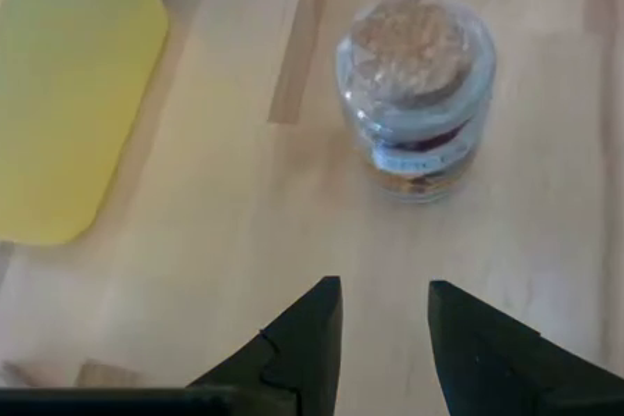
### Does the TCP fall short of the yellow tray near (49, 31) after 0.9 in along its heading? Write 1 for yes and 0 for no.
1

### For the tool to point directly at the small jar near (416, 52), does it move up or down in the camera picture?
up

### Check the wrist cam and decide if the hand goes up or down to aim at the yellow tray.
up

### What's the left-right separation from the fingertips to the yellow tray?
left: 3.8 in

### How much further along its pointing direction must the tool tip go to reach the level of the small jar?
0.5 in

